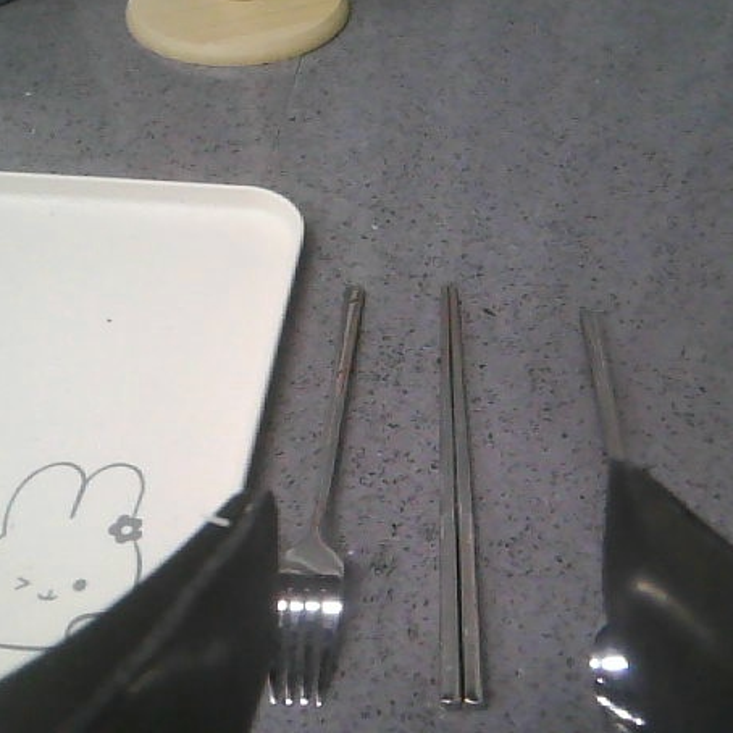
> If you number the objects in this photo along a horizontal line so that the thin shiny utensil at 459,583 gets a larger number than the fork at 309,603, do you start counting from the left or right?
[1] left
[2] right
1
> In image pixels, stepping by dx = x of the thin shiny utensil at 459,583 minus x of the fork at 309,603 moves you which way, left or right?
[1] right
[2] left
1
